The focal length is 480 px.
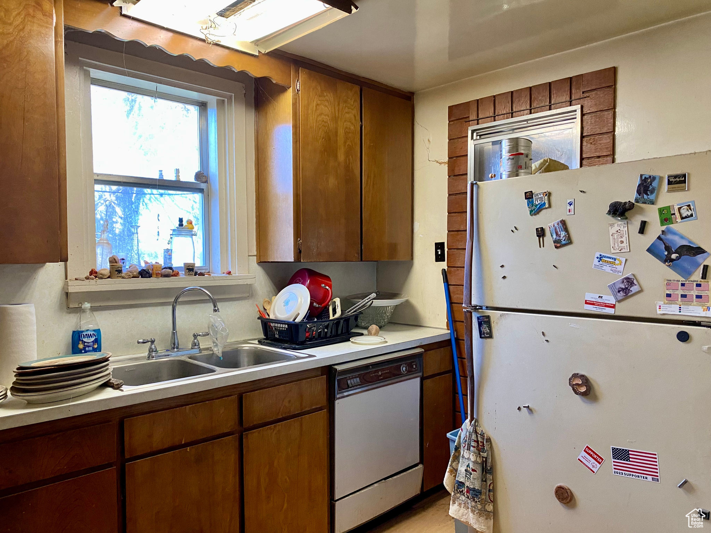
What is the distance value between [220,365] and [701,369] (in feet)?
6.04

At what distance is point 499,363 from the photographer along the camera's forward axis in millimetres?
1877

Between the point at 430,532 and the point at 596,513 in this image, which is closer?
the point at 596,513

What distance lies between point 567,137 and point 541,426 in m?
1.39

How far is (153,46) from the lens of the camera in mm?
2010

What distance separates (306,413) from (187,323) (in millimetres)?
737

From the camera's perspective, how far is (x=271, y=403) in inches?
73.8

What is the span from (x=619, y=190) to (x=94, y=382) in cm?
178

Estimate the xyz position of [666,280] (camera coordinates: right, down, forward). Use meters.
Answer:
(0.97, 0.04, 1.51)

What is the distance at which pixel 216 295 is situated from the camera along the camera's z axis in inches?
94.3

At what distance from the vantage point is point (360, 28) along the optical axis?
209 centimetres

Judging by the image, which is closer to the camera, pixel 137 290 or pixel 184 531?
pixel 184 531

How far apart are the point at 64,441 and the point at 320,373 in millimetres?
961

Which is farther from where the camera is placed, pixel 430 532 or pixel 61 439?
pixel 430 532

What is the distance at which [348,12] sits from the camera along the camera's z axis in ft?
5.89

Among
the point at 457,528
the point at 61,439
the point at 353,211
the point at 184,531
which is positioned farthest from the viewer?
the point at 353,211

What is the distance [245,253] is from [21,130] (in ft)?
3.89

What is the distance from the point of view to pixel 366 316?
2.76 m

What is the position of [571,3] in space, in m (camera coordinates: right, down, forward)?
(0.84, -1.02, 1.87)

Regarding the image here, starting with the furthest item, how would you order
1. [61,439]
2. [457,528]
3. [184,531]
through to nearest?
[457,528]
[184,531]
[61,439]

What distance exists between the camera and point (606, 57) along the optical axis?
2209 millimetres

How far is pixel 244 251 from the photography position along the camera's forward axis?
2.52m

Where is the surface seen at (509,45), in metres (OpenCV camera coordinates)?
(0.73, -1.04, 2.28)
